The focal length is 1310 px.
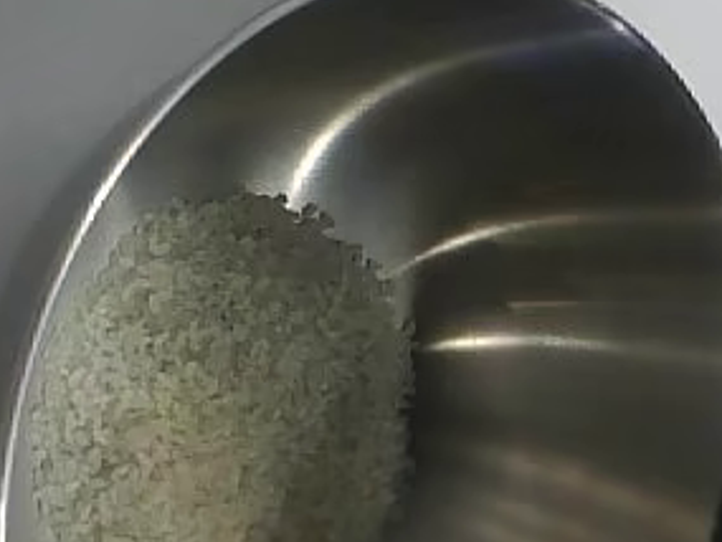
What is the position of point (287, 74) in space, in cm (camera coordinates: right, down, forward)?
(-1.8, -4.8, 31.9)

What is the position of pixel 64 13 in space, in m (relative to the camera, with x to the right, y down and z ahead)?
(-0.074, -0.064, 0.321)

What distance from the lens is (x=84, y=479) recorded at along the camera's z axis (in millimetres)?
331

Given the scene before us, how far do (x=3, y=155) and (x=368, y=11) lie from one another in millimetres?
96

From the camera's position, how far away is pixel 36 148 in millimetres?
319

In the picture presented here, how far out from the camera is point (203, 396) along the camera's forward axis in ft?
1.15

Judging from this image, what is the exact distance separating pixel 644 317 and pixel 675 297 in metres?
0.01

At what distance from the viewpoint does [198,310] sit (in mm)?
347

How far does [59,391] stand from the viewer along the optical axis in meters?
0.33

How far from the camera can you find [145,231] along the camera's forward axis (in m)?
0.34

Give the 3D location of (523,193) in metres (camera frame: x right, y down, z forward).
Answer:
(0.042, -0.020, 0.344)

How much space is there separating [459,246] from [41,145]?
11.7cm

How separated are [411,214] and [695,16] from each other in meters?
0.17

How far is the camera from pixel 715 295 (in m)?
0.33

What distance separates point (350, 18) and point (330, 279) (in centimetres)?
9.6

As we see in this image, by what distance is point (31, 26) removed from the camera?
12.44 inches

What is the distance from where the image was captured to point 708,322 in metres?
0.33

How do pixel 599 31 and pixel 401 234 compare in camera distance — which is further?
pixel 401 234

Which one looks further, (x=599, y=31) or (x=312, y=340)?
(x=312, y=340)

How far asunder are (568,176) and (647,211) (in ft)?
0.07
